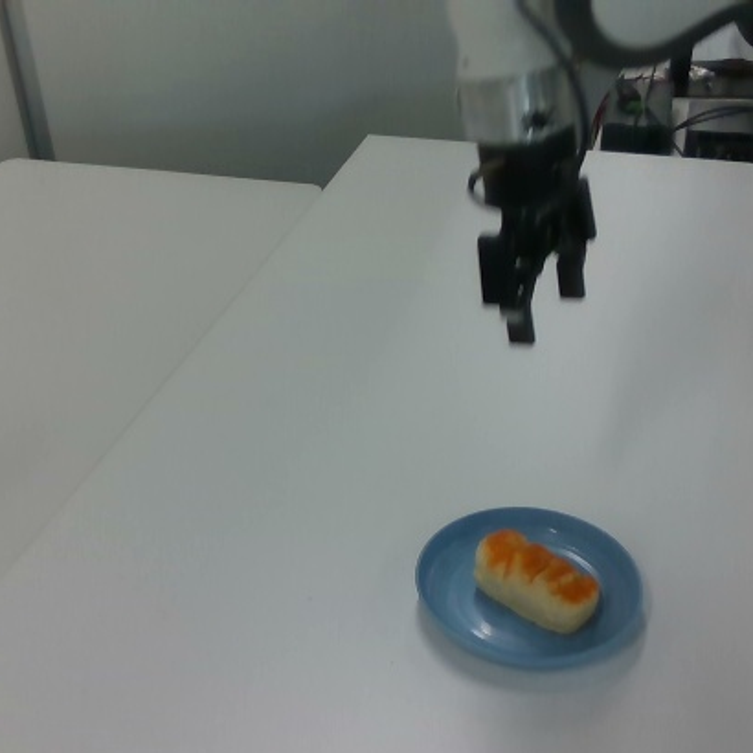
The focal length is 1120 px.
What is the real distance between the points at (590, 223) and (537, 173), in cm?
12.5
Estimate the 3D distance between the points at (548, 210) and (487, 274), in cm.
7.9
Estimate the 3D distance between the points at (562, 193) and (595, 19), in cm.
17.7
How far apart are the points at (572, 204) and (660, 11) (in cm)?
25.8
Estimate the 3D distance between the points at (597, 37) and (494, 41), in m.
0.108
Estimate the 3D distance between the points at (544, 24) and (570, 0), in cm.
8.9
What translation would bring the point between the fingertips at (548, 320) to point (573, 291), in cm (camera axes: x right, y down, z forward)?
2.7, -2.8, 2.2
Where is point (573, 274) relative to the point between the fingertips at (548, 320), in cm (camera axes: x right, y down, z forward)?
2.5, -4.1, 1.3
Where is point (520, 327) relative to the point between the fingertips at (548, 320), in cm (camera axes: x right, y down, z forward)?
-3.3, 1.1, -4.8
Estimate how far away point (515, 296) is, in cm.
87.2
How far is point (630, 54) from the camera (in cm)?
71.2
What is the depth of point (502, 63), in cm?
80.5
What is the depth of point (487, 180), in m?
0.874
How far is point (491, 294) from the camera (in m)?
0.883
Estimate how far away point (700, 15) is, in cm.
69.2
